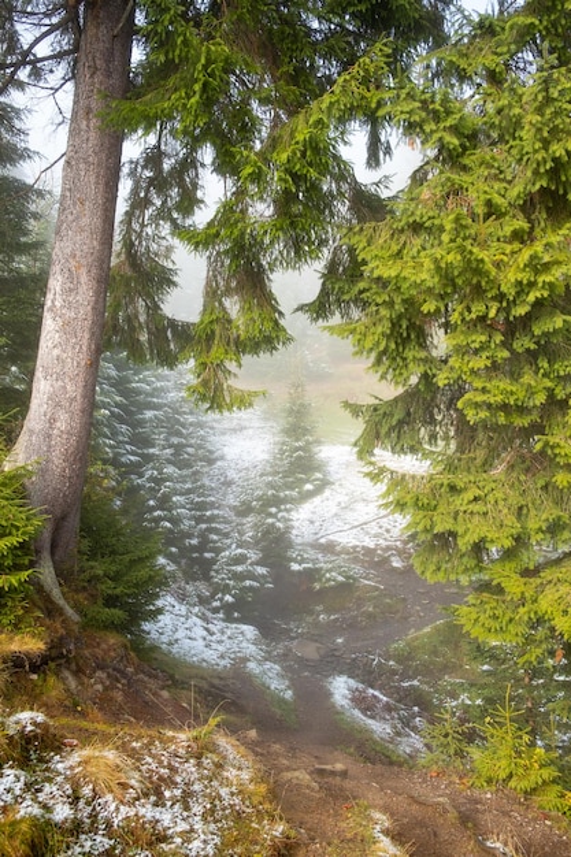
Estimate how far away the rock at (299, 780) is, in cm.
385.5
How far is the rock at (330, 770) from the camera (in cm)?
463.3
